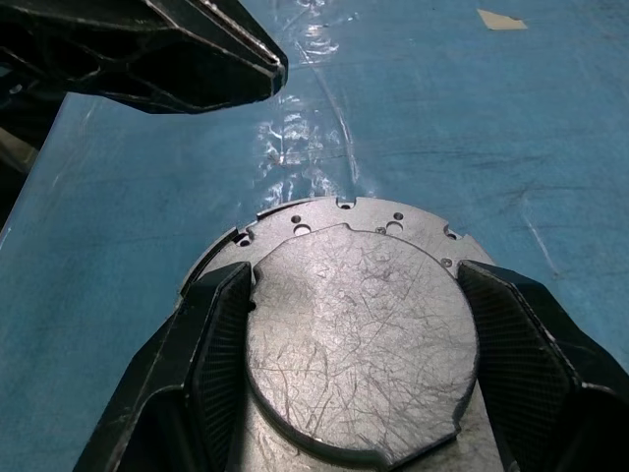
**How far into the scene is the spot at (476, 370), counting from the camera?
A) 0.029 m
B) 0.080 m
C) 0.048 m**
B) 0.080 m

**Calculate the distance from the spot at (84, 423) to the spot at (600, 202).
A) 0.210 m
B) 0.146 m
C) 0.303 m**
A) 0.210 m

**How far away does the spot at (407, 102) sit from the point where this was shot?
A) 0.205 m
B) 0.101 m
C) 0.025 m
D) 0.050 m**
A) 0.205 m

**What's the depth of the spot at (440, 414) in this frame?
A) 0.074 m
B) 0.042 m
C) 0.132 m
D) 0.236 m**
A) 0.074 m

